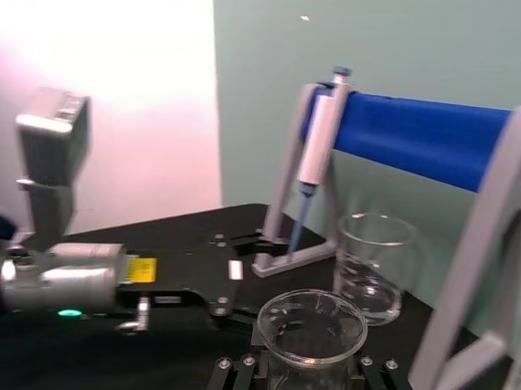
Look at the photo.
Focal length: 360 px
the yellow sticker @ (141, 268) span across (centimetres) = 2
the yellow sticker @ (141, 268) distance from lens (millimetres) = 290
